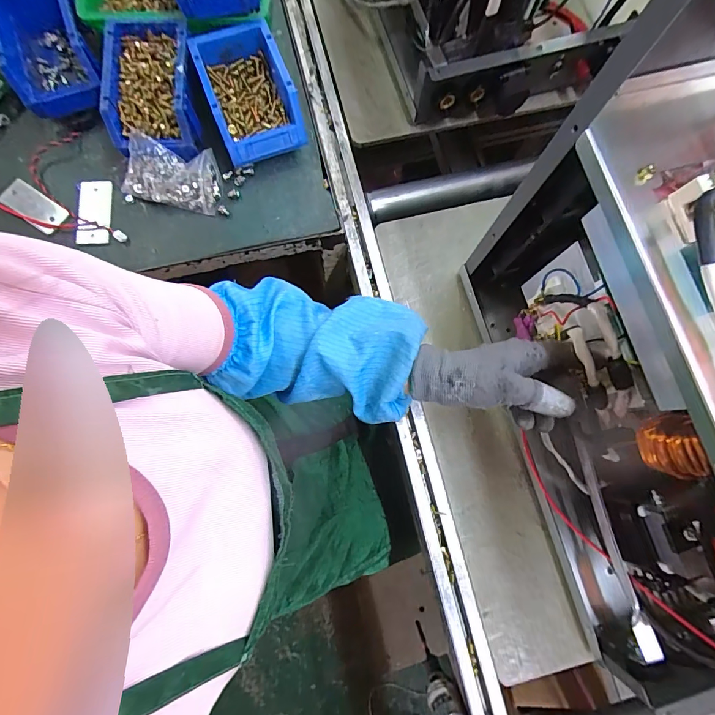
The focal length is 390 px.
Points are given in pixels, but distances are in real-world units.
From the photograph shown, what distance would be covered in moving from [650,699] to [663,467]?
0.826 ft

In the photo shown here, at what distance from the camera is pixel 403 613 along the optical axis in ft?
3.192

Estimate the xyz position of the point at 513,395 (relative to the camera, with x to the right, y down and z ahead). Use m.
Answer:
(0.129, 0.032, 0.320)

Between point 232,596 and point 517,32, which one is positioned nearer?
point 232,596

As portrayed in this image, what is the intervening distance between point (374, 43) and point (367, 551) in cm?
79.4

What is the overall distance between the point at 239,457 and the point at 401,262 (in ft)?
1.202

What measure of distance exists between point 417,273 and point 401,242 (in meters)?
0.053

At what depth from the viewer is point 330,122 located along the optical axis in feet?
1.941

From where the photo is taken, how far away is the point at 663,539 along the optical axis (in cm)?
39.6

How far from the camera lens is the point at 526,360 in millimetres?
336

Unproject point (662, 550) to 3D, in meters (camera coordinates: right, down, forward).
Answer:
(0.311, 0.197, 0.395)

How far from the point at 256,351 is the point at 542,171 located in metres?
0.287

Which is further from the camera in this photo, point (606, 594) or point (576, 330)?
point (606, 594)

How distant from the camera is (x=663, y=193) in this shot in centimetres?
25.9

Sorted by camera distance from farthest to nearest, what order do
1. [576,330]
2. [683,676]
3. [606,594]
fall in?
[606,594]
[683,676]
[576,330]

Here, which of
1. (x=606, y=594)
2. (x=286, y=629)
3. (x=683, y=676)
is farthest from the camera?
(x=286, y=629)

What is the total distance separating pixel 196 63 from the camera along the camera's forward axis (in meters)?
0.490

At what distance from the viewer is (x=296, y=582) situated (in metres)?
0.519

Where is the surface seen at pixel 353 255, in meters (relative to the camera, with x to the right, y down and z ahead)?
(-0.006, -0.145, 0.551)

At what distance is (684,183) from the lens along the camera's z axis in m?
0.248

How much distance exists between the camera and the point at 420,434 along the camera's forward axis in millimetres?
507

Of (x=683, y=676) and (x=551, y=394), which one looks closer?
(x=551, y=394)

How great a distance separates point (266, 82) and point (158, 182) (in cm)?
20.3
